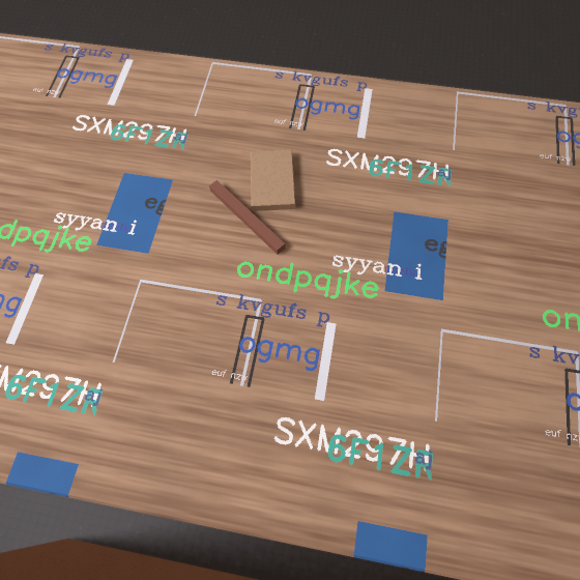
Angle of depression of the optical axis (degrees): 67
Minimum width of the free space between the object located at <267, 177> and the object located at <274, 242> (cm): 0.5
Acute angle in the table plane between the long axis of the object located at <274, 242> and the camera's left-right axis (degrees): 47
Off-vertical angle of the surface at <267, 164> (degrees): 90
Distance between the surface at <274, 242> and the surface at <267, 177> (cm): 8.0
